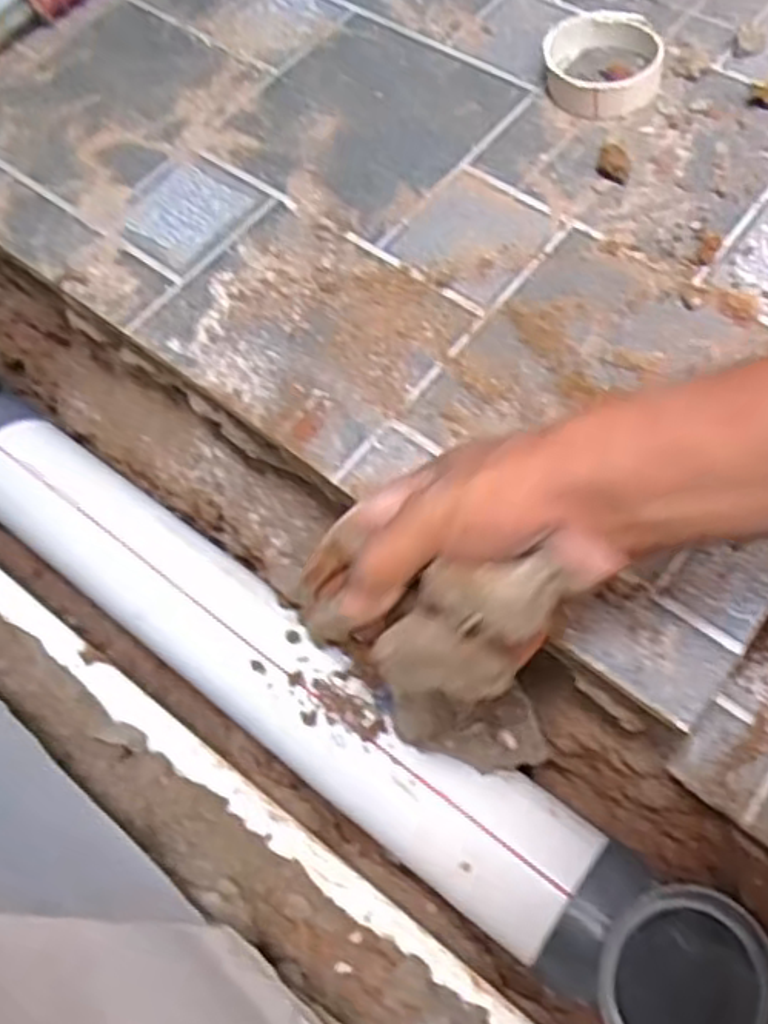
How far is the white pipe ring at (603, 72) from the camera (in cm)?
68.8
